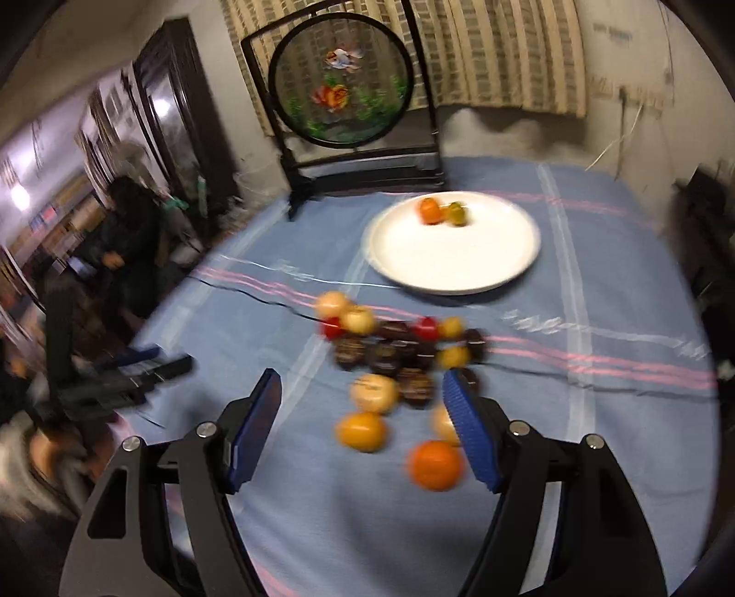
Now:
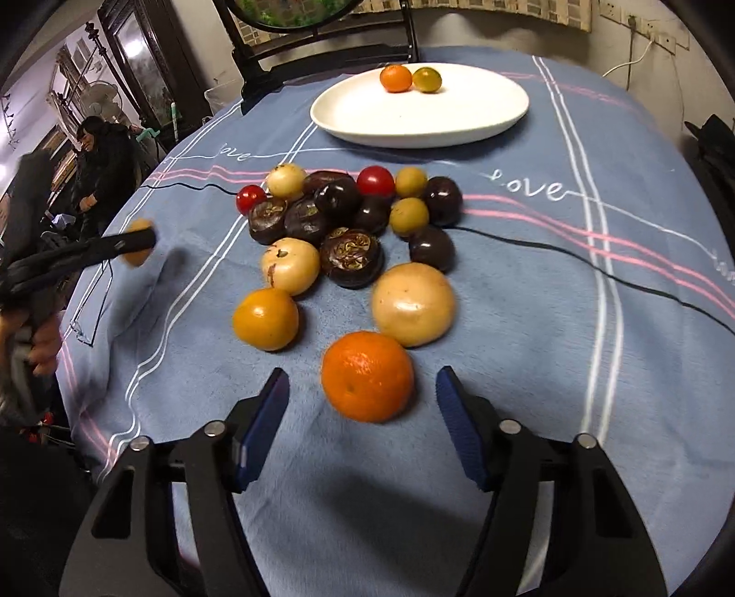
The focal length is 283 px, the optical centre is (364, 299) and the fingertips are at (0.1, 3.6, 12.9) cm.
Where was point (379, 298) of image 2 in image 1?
[438, 417]
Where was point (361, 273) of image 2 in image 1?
[425, 401]
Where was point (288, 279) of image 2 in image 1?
[380, 406]
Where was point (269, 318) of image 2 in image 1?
[371, 432]
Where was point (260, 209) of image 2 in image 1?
[342, 344]
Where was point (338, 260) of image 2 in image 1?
[411, 394]
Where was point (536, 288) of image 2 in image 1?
[537, 403]
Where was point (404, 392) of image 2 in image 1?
[458, 472]
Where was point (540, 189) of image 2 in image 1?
[546, 324]
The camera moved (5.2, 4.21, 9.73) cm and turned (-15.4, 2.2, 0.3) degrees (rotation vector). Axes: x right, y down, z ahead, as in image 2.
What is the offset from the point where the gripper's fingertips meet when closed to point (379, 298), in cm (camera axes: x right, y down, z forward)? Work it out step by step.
Match in image 1: (438, 417)
Lens distortion: too large to triangulate
Estimated depth ~ 14.7 cm
Right of the camera = (x - centre x) * depth / focal length = (379 - 364) * 14.7 / 283 = 0.8 cm
Down from the camera = (y - centre y) * depth / focal length = (298 - 299) * 14.7 / 283 = -0.1 cm
Offset = (right, down, depth) - fingertips = (0.8, -0.1, 14.7) - (0.1, 3.6, 12.9) = (0.7, -3.7, 1.8) cm
Between the fingers? no
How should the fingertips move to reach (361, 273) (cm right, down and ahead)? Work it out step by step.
Match in image 1: (425, 401)
Lens distortion: too large to triangulate
Estimated depth ~ 17.2 cm
Right of the camera = (x - centre x) * depth / focal length = (361 - 364) * 17.2 / 283 = -0.2 cm
Down from the camera = (y - centre y) * depth / focal length = (273 - 299) * 17.2 / 283 = -1.6 cm
Offset = (right, down, depth) - fingertips = (-0.2, -1.6, 17.2) - (0.1, 3.6, 12.9) = (-0.3, -5.2, 4.3) cm
Between the fingers? no
